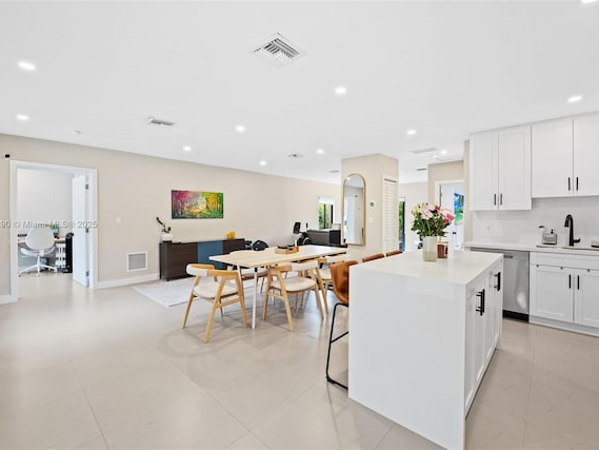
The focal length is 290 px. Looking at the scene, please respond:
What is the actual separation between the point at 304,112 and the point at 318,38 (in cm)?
144

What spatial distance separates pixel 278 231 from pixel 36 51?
689 centimetres

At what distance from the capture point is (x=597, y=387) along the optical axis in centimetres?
219

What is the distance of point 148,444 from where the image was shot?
164cm

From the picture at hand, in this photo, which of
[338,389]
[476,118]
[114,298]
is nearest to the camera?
[338,389]

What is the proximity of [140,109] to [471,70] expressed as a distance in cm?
346

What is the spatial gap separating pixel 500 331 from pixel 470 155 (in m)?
2.58

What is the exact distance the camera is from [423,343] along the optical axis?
5.47 feet

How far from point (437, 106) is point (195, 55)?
8.54 feet

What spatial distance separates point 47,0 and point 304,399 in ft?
9.91

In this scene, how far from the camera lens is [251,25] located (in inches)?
76.3

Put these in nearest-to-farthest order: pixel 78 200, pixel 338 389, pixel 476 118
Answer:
1. pixel 338 389
2. pixel 476 118
3. pixel 78 200

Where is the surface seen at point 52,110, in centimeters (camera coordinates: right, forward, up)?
(-289, 336, 134)

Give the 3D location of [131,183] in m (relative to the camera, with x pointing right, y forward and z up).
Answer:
(-3.30, 5.63, 0.80)

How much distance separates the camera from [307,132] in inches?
170

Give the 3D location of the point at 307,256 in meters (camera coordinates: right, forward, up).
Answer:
(0.11, 3.89, -0.43)

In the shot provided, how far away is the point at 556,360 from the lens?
2.59 meters

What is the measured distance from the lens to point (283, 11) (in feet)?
5.90

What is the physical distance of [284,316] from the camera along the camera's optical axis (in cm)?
377

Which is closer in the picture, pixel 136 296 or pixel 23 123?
pixel 23 123

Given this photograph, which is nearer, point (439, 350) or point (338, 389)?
point (439, 350)

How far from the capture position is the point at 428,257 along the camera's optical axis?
7.74 ft

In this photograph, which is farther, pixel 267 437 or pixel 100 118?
pixel 100 118
